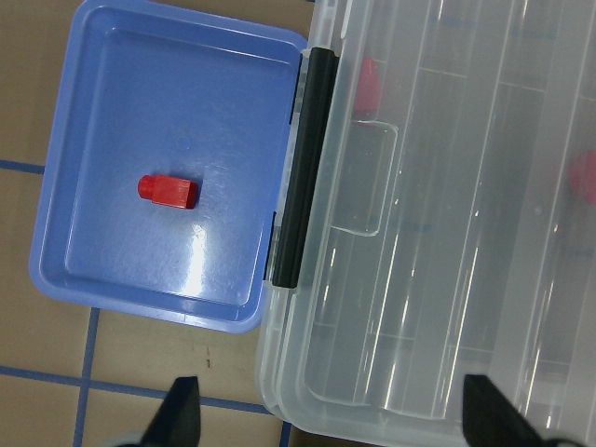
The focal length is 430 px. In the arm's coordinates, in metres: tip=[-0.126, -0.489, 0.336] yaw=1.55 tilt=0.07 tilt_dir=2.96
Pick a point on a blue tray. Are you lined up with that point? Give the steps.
Blue tray: at (177, 92)
Where the gripper would land: (308, 265)
Gap right in the image ≈ -0.147 m
Gap up in the image ≈ 0.198 m
Image right, in the arm's axes = (cos(yaw), sin(yaw)) = (cos(1.55), sin(1.55)) = (0.021, 1.000)
Image up, in the arm's axes = (-sin(yaw), cos(yaw)) = (-1.000, 0.021)
Move = gap right * image right + gap up * image up = -0.147 * (0.021, 1.000) + 0.198 * (-1.000, 0.021) = (-0.201, -0.143) m
Target = tip + move = (-0.126, -0.489) + (-0.201, -0.143) = (-0.327, -0.632) m
Distance to move = sqrt((-0.201)^2 + (-0.143)^2) = 0.247 m
Lined up (within 0.02 m)? 0.247 >= 0.02, so no
